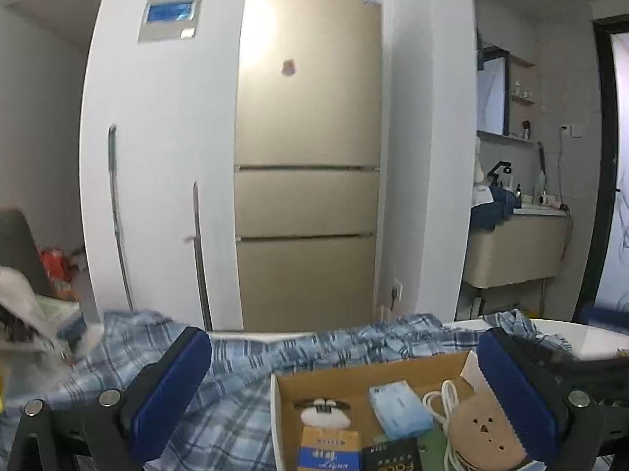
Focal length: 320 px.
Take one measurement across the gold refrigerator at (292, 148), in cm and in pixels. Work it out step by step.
Physical span ≈ 51.9 cm
Endpoints: (235, 147), (380, 151)
Span in the image = √((380 - 235)² + (151 - 147)²) = 145 px
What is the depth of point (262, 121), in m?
1.02
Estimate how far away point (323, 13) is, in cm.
97.2
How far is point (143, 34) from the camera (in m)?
1.18
